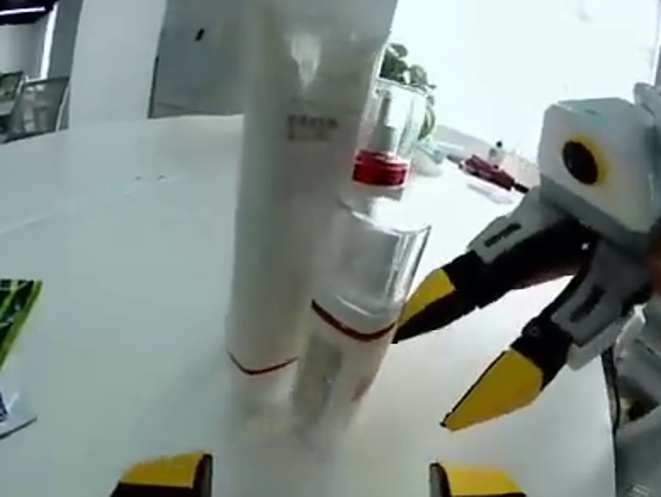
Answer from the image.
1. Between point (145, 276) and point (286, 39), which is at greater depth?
point (145, 276)
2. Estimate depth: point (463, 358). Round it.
roughly 25 centimetres
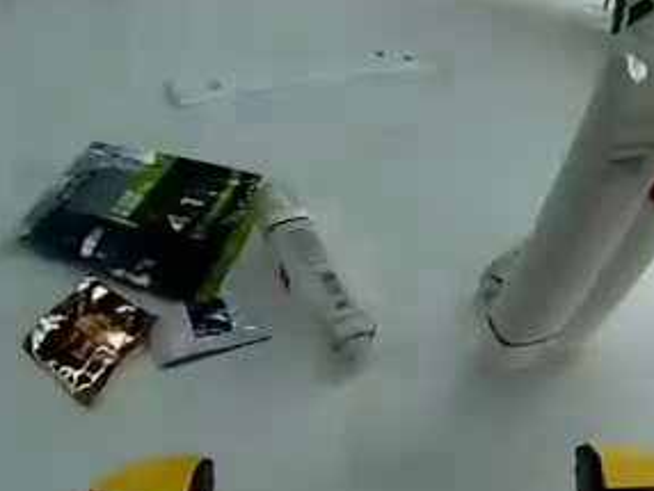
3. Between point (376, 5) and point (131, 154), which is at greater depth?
point (376, 5)
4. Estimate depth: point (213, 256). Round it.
roughly 28 centimetres
